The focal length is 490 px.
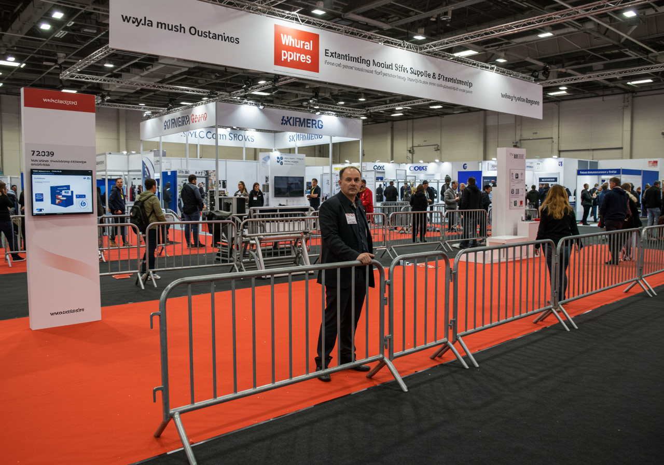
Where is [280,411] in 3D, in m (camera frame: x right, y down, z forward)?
(-0.37, 1.29, 3.53)

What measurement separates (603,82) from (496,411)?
23.1m

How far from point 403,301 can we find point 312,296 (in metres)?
3.11

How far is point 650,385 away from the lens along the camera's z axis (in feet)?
13.2

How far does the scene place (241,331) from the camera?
545cm

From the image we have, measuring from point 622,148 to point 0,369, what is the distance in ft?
87.1

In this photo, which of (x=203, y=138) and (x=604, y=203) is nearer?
(x=604, y=203)

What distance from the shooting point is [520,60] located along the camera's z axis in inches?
746

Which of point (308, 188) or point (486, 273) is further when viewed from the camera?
point (308, 188)

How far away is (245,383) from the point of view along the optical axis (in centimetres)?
398

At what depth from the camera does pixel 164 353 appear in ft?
9.73

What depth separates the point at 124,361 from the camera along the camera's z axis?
4609 mm

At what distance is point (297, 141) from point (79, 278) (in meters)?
13.5

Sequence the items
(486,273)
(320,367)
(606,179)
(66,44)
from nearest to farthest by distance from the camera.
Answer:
(320,367), (486,273), (66,44), (606,179)

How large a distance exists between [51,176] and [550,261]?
620 cm

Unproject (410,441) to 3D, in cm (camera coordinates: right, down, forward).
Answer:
(50, 132, 310)

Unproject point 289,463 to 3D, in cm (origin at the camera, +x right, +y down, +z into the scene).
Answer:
(-25, 133, 282)

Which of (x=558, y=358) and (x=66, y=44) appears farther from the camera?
(x=66, y=44)

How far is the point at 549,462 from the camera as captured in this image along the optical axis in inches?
112

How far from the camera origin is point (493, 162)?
24.9m

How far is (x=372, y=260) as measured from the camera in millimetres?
3977

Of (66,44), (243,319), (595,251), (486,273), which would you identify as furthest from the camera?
(66,44)

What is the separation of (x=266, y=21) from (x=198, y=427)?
19.9ft
